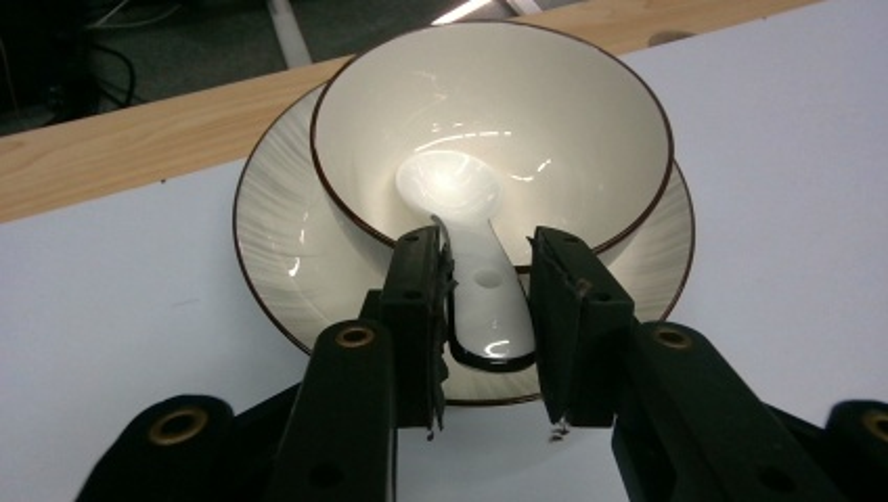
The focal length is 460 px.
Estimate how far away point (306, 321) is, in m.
0.159
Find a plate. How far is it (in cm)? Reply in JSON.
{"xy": [313, 262], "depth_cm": 18.5}
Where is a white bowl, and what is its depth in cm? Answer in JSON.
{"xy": [503, 93], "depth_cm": 18.5}
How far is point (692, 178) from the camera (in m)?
0.228
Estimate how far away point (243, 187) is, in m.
0.181
